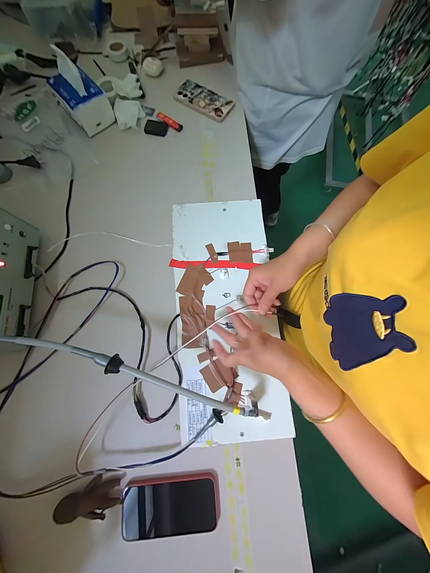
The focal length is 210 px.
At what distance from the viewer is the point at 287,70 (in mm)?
471

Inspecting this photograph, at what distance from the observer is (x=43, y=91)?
0.581 meters

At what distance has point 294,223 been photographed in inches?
86.11

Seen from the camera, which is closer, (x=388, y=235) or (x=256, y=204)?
(x=388, y=235)

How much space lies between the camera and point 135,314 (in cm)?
43.9

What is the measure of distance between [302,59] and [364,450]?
724 mm

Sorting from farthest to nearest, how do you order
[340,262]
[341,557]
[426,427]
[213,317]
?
[341,557] > [213,317] > [340,262] > [426,427]

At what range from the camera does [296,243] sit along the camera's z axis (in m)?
0.352

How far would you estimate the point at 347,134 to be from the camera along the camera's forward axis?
176.5 cm

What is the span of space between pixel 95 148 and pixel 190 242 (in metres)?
0.370

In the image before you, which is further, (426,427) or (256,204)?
(256,204)

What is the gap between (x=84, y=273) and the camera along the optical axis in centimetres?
45.8

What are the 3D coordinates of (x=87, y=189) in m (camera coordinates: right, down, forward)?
(-0.329, -0.252, 0.529)

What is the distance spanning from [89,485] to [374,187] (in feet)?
2.262

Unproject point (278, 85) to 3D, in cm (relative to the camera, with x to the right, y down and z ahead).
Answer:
(15.6, -49.3, 50.3)

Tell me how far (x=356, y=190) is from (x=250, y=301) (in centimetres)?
25.3

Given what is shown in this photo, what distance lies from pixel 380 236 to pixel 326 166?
2.061 m

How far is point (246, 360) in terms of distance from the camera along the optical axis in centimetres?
29.9

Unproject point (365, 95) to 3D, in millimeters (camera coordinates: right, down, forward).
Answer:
(1245, -1582, 1702)

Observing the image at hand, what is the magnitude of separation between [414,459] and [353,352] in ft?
0.275

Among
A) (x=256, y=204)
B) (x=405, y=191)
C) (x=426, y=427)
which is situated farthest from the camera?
(x=256, y=204)

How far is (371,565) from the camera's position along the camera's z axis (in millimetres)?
1113
